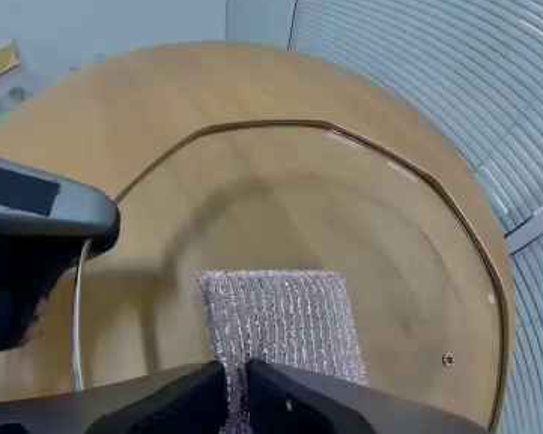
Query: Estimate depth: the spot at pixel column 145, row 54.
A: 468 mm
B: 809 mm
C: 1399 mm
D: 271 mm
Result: A
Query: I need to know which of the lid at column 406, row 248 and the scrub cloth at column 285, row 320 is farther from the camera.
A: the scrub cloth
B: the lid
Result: B
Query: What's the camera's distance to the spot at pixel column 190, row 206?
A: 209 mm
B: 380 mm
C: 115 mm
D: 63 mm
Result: A
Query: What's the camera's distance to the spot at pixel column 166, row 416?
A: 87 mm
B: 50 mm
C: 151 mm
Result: B
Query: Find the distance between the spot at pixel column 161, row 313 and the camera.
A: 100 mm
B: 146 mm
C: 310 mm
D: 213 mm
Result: B
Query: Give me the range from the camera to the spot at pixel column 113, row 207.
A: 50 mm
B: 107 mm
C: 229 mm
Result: B
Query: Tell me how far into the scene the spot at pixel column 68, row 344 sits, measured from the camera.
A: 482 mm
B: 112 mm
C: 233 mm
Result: B
